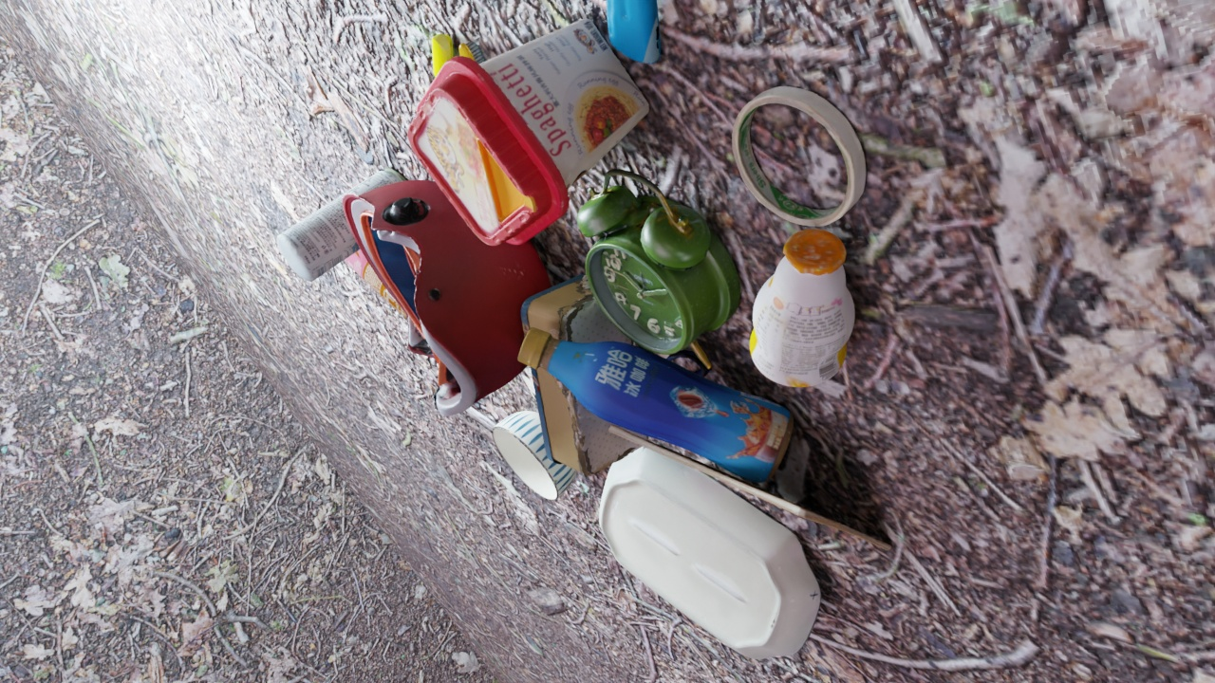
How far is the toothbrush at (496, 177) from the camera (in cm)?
73.9
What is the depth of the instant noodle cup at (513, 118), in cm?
58.2
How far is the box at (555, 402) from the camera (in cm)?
77.8
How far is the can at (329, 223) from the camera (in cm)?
93.4
